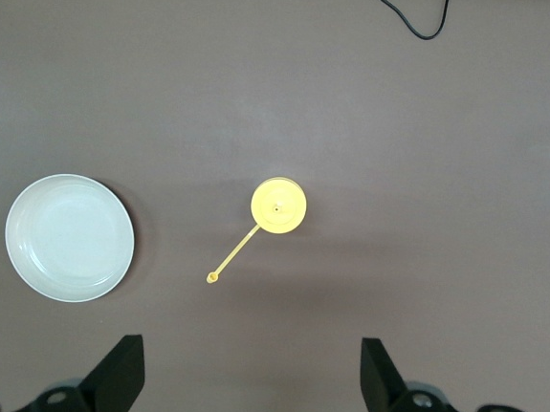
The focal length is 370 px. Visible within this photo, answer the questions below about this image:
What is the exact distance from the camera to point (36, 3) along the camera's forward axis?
0.559 m

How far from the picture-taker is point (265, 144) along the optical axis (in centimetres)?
56.7

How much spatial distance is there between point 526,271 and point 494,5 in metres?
0.407

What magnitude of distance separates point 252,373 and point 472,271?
0.388 meters

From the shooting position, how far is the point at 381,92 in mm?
556

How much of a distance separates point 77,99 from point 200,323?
39.7 cm

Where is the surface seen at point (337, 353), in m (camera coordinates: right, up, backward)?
(0.101, -0.238, -0.591)

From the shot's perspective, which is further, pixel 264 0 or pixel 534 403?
pixel 534 403

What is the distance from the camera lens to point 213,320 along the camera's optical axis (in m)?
0.592

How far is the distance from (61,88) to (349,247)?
19.91 inches

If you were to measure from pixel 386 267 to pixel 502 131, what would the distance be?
271 millimetres

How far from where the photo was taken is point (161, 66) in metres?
0.562

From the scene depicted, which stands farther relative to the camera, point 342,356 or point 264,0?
point 342,356

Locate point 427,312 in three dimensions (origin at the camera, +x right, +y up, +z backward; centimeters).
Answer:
(24.3, -16.9, -58.2)

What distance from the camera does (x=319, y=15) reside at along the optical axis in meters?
0.550

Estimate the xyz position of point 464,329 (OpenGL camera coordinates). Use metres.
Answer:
(0.304, -0.198, -0.582)

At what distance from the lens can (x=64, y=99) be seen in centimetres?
57.0

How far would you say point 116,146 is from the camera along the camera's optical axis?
57.3 cm

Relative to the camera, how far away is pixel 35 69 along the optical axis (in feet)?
1.860

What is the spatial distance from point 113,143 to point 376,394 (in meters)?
0.556
